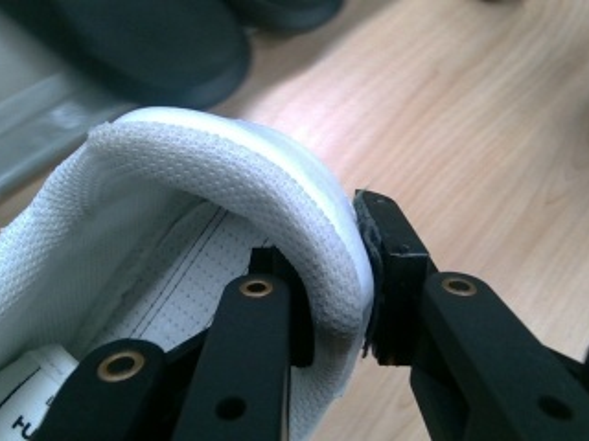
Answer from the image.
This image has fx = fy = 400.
Along the viewing direction, how far away is the spot at pixel [23, 67]? [cm] Just the number.

23.3

How far is the spot at pixel [205, 239] from me, looking through this camera? [cm] Just the number.

14.7

What's the 3D distance the spot at pixel [23, 67] to the spot at pixel [494, 237]? [cm] Just the number.

31.9

I need to know: is the spot at pixel [186, 212] over 9 centimetres from the camera?

yes

Give me the depth of the spot at pixel [46, 252]. [cm] Just the number.

9.3

Where along the depth axis is the spot at pixel [98, 59], counting from the camera? [cm] Just the number.

21.1

What's the depth to the spot at pixel [46, 254]? [cm] Just the number.

9.3

What's the z-distance of the spot at pixel [494, 237] from the camera? [cm] Just the number.

27.7

